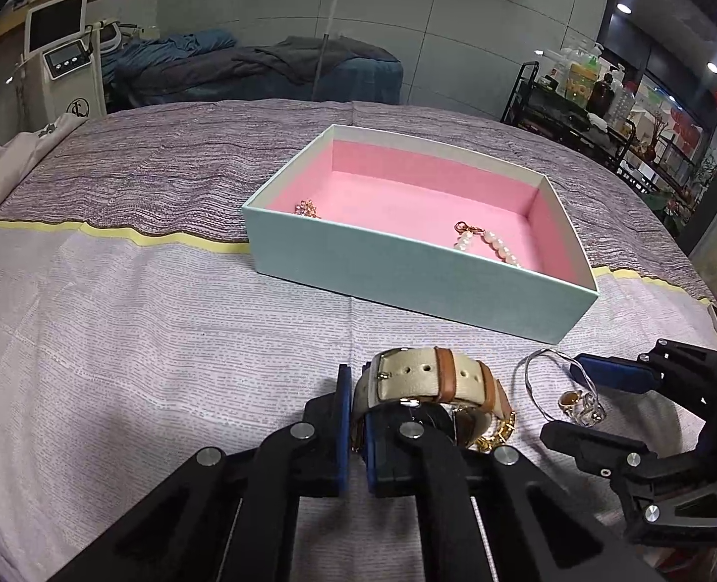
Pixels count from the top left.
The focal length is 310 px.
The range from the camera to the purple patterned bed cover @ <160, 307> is 153 millimeters.
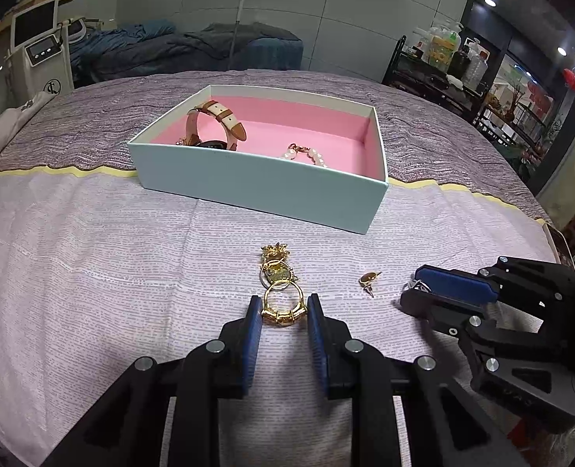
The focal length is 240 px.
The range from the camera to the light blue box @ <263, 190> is 164 millimeters.
